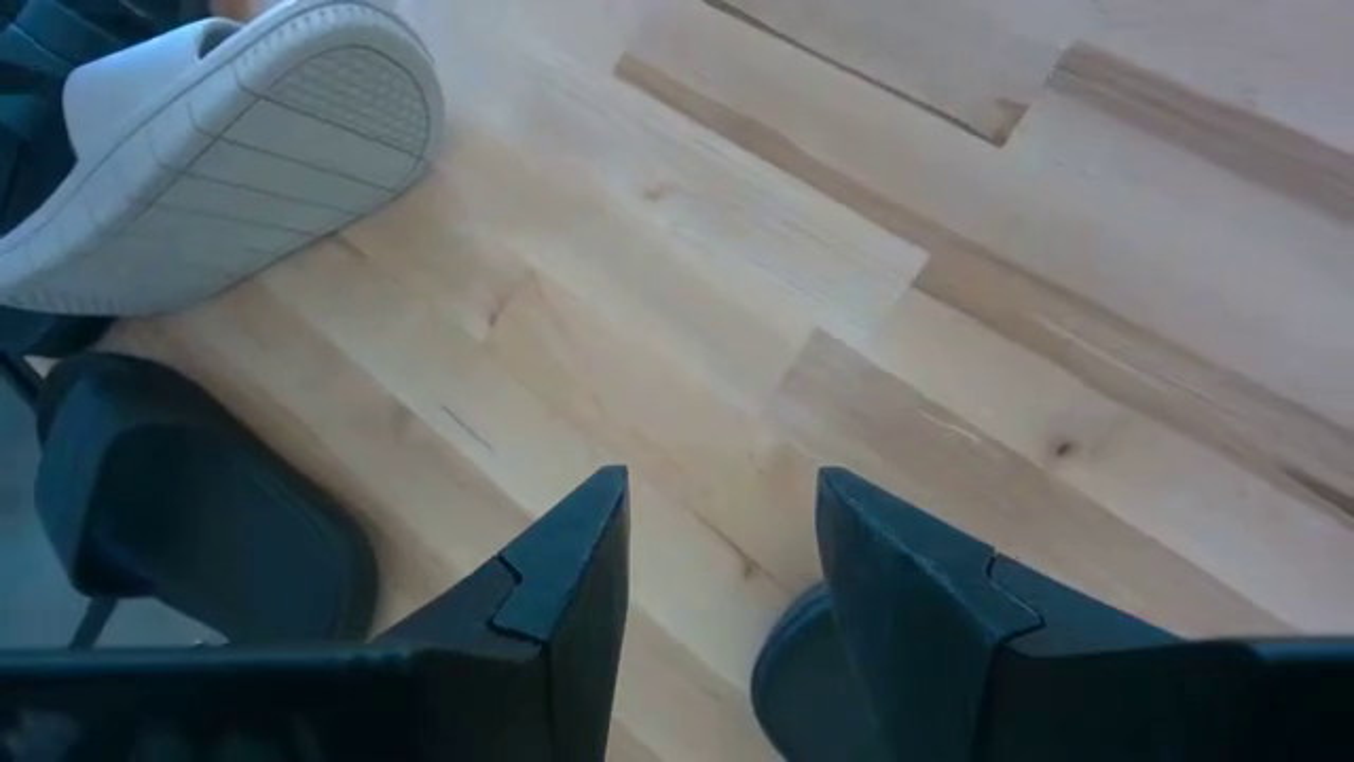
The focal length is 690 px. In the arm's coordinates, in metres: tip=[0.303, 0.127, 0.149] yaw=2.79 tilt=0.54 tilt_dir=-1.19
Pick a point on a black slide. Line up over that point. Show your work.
Black slide: at (191, 521)
Where the gripper would land: (861, 442)
Gap right in the image ~ -0.306 m
Gap up in the image ~ -0.042 m
Image right, in the arm's axes = (cos(yaw), sin(yaw)) = (cos(2.79), sin(2.79)) = (-0.939, 0.344)
Image up, in the arm's axes = (-sin(yaw), cos(yaw)) = (-0.344, -0.939)
Move = gap right * image right + gap up * image up = -0.306 * (-0.939, 0.344) + (-0.042) * (-0.344, -0.939) = (0.302, -0.066) m
New position = tip + move = (0.303, 0.127) + (0.302, -0.066) = (0.605, 0.061) m
Length of the move = sqrt(0.302**2 + (-0.066)**2) = 0.309 m
Lined up before the move (within 0.02 m)? 0.309 >= 0.02, so no
